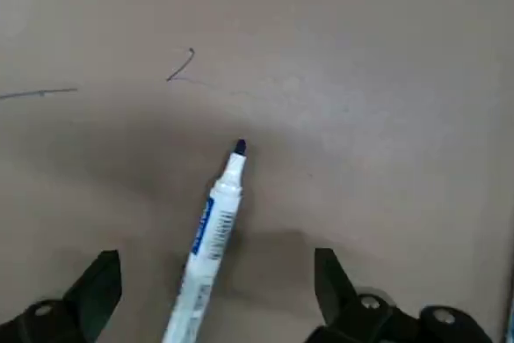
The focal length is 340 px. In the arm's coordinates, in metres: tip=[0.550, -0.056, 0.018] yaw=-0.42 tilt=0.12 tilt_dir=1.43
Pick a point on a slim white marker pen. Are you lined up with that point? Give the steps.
Slim white marker pen: at (207, 259)
Going straight down, the gripper lands at: (221, 248)
Error right in the picture ≈ -0.006 m
Error up in the picture ≈ -0.005 m
Picture right, in the arm's axes = (cos(yaw), sin(yaw)) = (cos(-0.42), sin(-0.42)) = (0.913, -0.408)
Picture up, in the arm's axes = (-sin(yaw), cos(yaw)) = (0.408, 0.913)
Move = error right * picture right + error up * picture up = -0.006 * (0.913, -0.408) + (-0.005) * (0.408, 0.913) = (-0.008, -0.002) m
Goal = tip + move = (0.550, -0.056) + (-0.008, -0.002) = (0.542, -0.058) m
Distance to move = sqrt((-0.008)^2 + (-0.002)^2) = 0.008 m
Lined up (within 0.02 m)? 0.008 < 0.02, so yes
